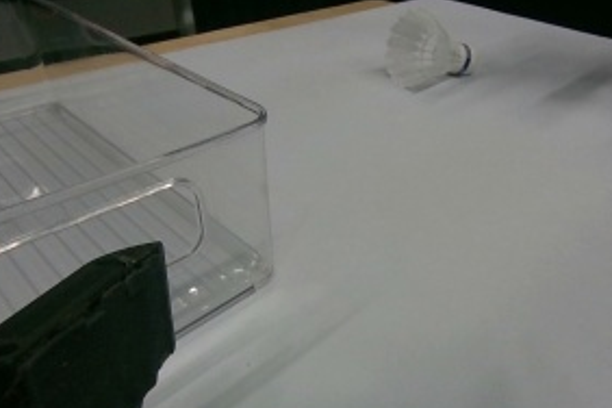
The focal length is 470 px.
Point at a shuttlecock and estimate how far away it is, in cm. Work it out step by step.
Pixel: (424, 51)
Endpoints: (392, 28), (447, 77)
Apparent size = sqrt((447 - 392)**2 + (77 - 28)**2) = 74 px
Actual size ~ 6.4 cm
Distance from the camera = focal length * actual size / apparent size = 470 * 6.4 / 74 = 40.6 cm
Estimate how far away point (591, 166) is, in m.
0.313
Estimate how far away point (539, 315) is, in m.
0.206
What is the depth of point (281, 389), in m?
0.171
